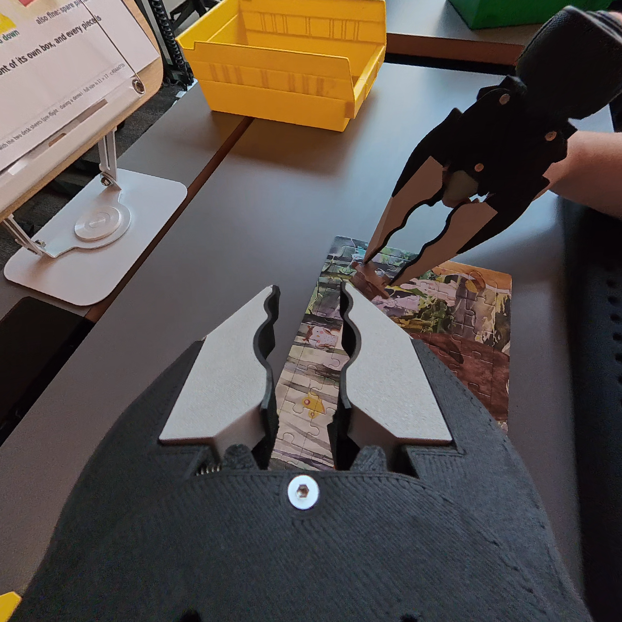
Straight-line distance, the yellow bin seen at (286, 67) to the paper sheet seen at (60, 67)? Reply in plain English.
About 284 mm.
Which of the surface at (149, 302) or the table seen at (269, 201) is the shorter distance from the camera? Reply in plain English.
The nearer one is the surface at (149, 302).
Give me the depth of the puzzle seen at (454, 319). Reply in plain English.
I'd estimate 287 mm.
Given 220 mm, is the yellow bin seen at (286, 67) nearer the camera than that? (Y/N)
N
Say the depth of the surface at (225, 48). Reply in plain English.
391 mm or so.
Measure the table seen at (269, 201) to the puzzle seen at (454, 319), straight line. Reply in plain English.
They're about 293 mm apart.
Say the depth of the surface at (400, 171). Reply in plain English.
Roughly 398 mm.
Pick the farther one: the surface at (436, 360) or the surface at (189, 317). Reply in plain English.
The surface at (189, 317), by depth.
